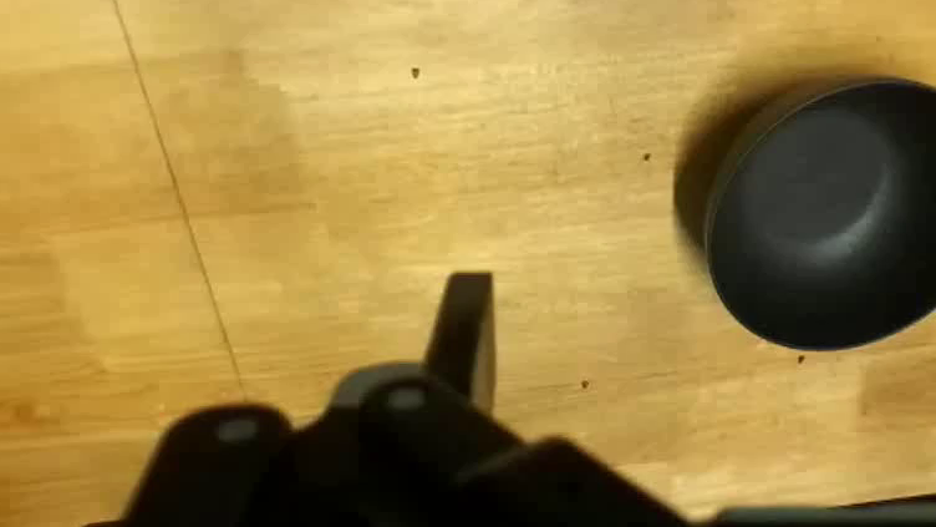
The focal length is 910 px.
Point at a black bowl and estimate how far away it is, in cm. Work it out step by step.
Location: (856, 192)
Edge pixels: (836, 86), (871, 341)
Size in the image = √((871 - 836)² + (341 - 86)²) = 257 px
Real size ≈ 16.0 cm
Distance from the camera = focal length · real size / size in the image = 910 · 16.0 / 257 = 56.7 cm
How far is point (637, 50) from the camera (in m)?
0.501
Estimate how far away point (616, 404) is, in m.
0.614
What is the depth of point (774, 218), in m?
0.565
